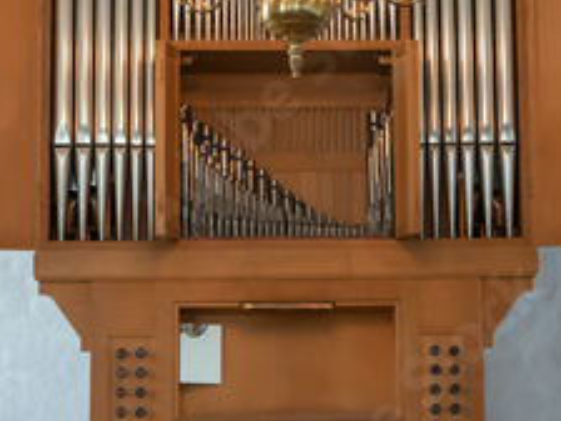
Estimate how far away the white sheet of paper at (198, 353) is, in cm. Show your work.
Endpoints: (201, 323), (201, 385)
Actual span ≈ 30.4 cm
Apparent span = 385 - 323 = 62 px
Focal length ≈ 1560 px
Depth = focal length × actual span / apparent span = 1560 × 30.4 / 62 = 764.9 cm
